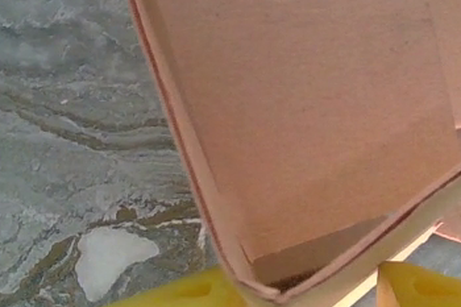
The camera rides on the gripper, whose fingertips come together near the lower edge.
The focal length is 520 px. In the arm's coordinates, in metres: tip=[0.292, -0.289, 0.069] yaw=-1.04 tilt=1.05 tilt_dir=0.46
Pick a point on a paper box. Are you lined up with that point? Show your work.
Paper box: pixel (297, 84)
Going straight down, the gripper lands at: (310, 292)
Gap right in the picture ≈ -0.007 m
Gap up in the picture ≈ 0.017 m
Picture right, in the arm's axes = (cos(yaw), sin(yaw)) = (cos(-1.04), sin(-1.04)) = (0.506, -0.862)
Picture up, in the arm's axes = (-sin(yaw), cos(yaw)) = (0.862, 0.506)
Move = gap right × picture right + gap up × picture up = -0.007 × (0.506, -0.862) + 0.017 × (0.862, 0.506) = (0.011, 0.015) m
Target = tip + move = (0.292, -0.289) + (0.011, 0.015) = (0.303, -0.274) m
Length of the move = √(0.011² + 0.015²) = 0.019 m
Lined up (within 0.02 m)? 0.019 < 0.02, so yes
